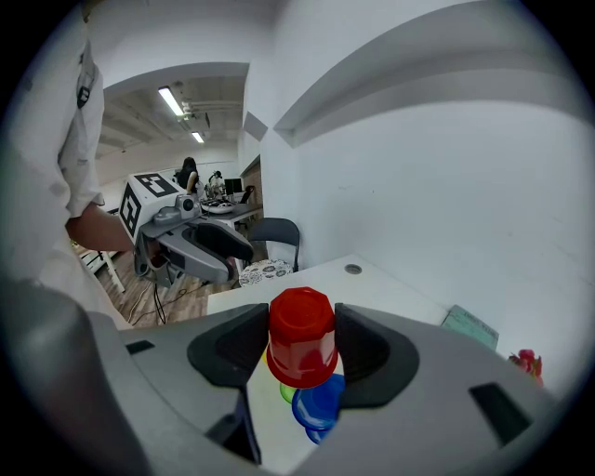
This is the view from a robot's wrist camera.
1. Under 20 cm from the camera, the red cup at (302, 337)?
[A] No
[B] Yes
B
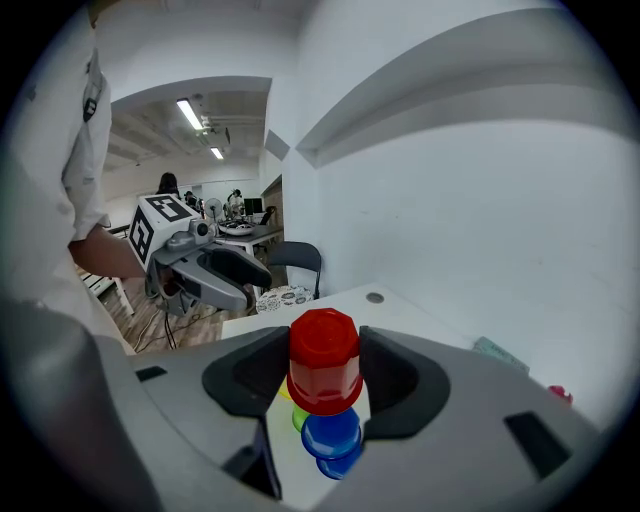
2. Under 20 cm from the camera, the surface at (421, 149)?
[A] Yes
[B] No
B
